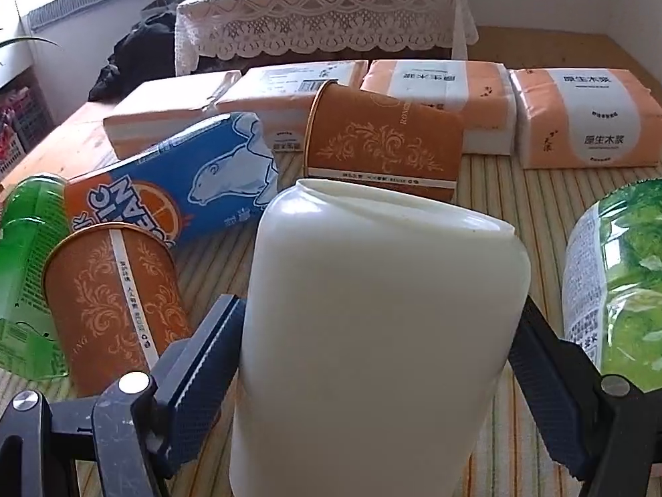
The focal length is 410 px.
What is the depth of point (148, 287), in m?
0.148
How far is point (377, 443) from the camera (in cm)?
7.7
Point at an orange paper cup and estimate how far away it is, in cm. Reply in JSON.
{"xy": [369, 138], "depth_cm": 22.5}
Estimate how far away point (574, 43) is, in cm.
138.9
